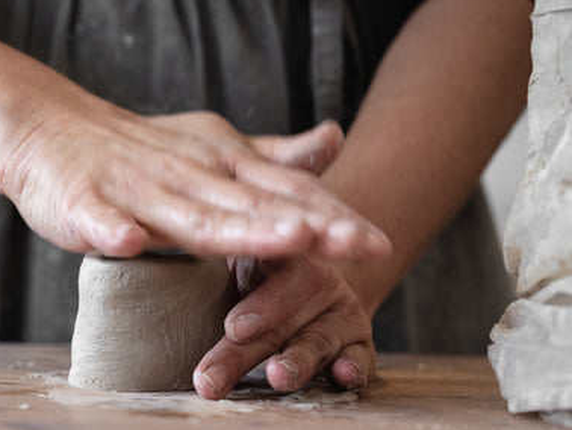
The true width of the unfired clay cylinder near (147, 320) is 3 inches.
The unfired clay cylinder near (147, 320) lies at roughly 32 inches from the camera.
